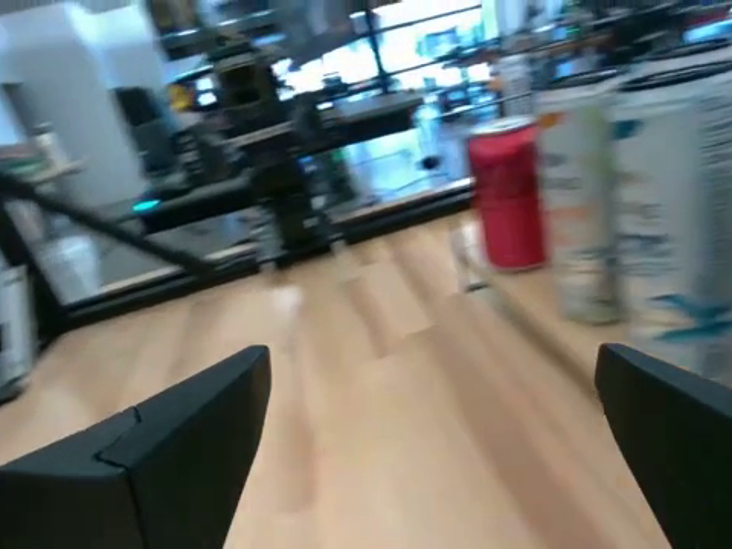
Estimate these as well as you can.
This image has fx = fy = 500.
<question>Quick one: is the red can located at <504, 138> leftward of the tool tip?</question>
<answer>nope</answer>
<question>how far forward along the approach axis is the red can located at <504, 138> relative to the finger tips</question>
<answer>29.9cm</answer>
